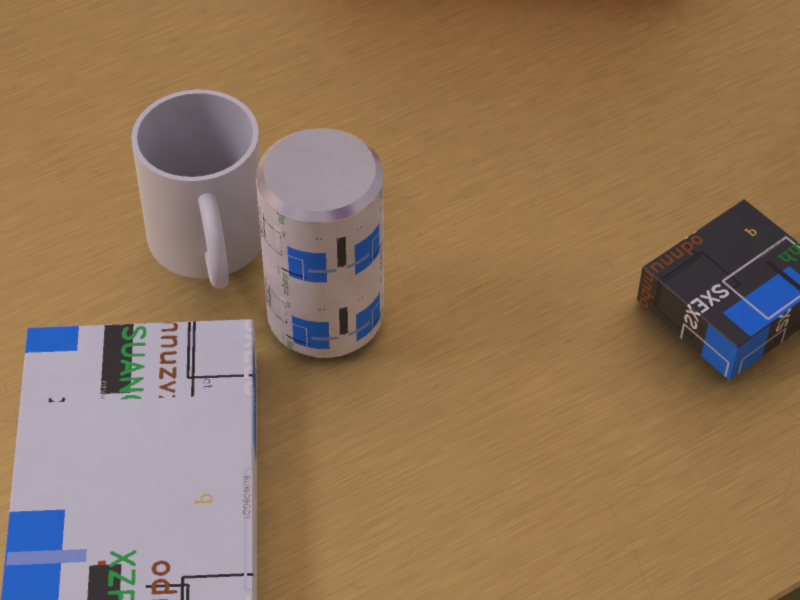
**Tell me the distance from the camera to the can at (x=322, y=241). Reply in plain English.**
The camera is 920 millimetres from the can at (x=322, y=241).

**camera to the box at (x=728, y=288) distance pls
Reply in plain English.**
The box at (x=728, y=288) sits about 996 millimetres away.

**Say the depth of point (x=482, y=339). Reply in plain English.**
Its depth is about 1011 millimetres.

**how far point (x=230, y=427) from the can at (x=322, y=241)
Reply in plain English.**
Around 108 millimetres, point to point.

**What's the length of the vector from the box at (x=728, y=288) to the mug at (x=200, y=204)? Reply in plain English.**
About 295 millimetres.

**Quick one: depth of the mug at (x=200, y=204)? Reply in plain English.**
Approximately 979 millimetres.

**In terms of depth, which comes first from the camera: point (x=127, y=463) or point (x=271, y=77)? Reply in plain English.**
That would be point (x=127, y=463).

